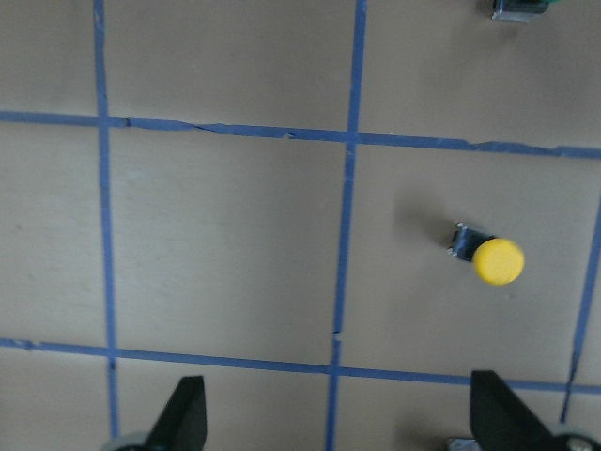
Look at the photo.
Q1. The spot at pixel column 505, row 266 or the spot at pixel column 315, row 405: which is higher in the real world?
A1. The spot at pixel column 505, row 266.

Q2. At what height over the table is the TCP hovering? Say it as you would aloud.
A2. Twenty-eight centimetres.

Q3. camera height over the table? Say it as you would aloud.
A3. Forty-two centimetres.

